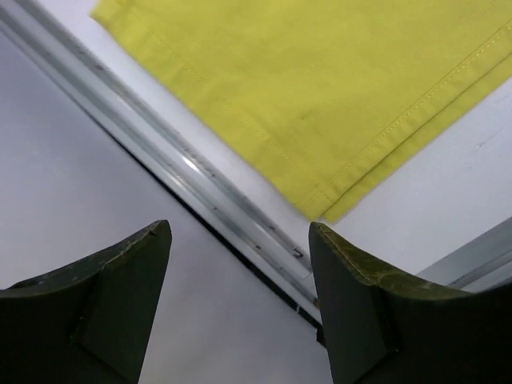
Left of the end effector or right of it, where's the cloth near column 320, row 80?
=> Right
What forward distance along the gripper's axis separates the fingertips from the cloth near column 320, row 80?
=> 77 millimeters
